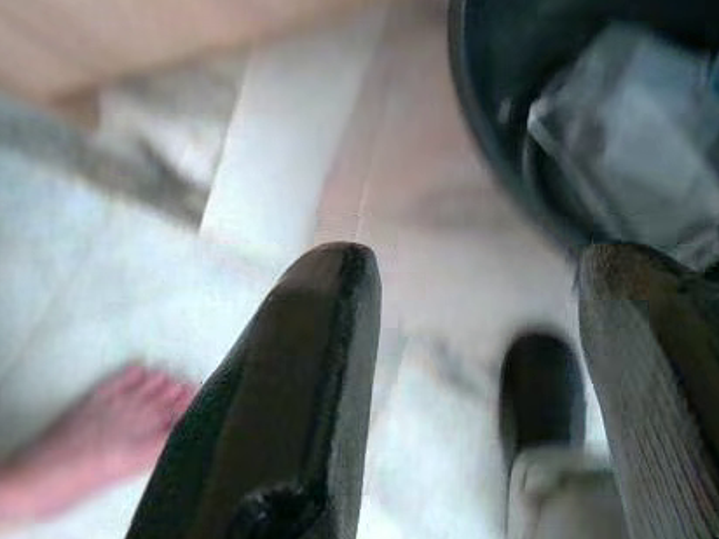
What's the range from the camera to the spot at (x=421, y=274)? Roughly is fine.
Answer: about 63 cm
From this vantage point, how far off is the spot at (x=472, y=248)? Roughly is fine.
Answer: about 62 cm
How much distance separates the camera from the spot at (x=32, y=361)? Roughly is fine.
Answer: about 73 cm
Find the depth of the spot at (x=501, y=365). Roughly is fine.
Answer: about 61 cm
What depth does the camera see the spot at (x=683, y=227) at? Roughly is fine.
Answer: about 55 cm
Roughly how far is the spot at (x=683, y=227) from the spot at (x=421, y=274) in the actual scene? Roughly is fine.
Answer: about 23 cm
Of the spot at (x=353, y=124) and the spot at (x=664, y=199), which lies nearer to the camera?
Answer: the spot at (x=664, y=199)
